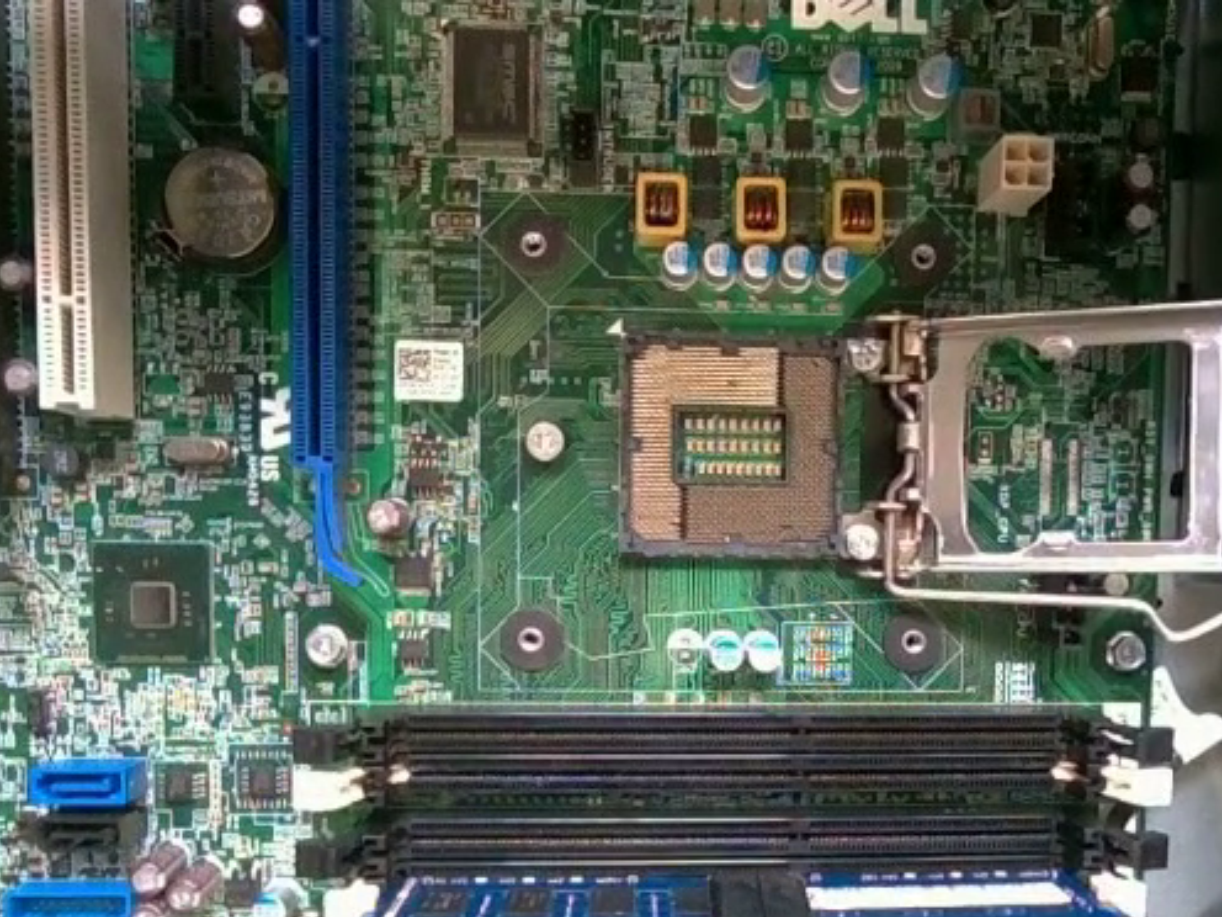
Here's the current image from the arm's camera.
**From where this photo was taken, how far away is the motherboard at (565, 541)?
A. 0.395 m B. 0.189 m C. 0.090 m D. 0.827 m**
B.

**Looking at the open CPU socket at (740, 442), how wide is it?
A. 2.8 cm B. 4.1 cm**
B.

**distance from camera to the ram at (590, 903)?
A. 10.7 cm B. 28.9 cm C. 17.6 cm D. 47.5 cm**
C.

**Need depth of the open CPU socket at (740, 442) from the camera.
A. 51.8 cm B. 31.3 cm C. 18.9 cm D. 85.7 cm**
C.

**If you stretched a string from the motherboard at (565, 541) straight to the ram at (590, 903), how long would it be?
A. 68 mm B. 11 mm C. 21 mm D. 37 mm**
A.

